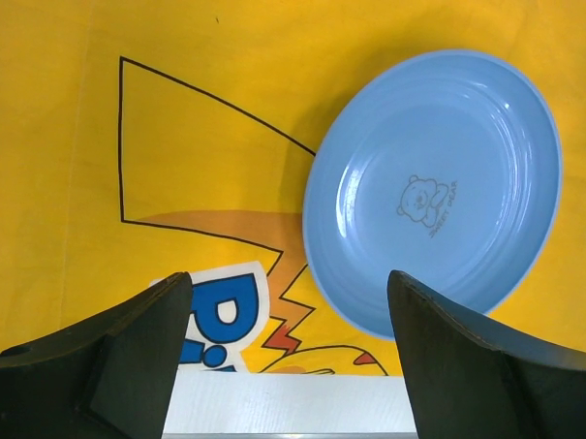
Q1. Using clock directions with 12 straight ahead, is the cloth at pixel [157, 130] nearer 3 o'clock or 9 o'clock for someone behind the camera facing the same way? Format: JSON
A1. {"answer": "9 o'clock"}

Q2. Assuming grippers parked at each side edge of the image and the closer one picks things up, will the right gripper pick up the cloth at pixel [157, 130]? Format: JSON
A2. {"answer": "no"}

